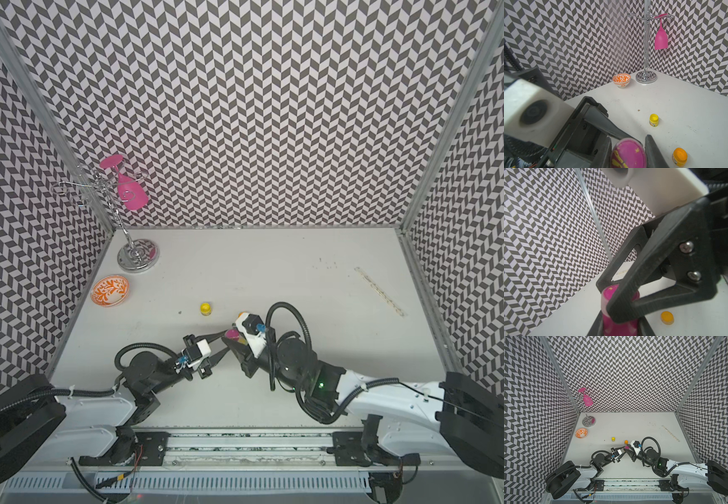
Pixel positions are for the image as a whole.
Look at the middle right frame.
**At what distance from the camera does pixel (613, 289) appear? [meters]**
0.080 meters

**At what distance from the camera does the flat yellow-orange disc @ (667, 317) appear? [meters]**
0.247 meters

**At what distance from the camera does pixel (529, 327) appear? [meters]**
0.411 meters

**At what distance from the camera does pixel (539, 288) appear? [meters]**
0.462 meters

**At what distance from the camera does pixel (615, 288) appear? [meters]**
0.081 meters

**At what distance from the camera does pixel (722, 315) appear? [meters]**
0.218 meters

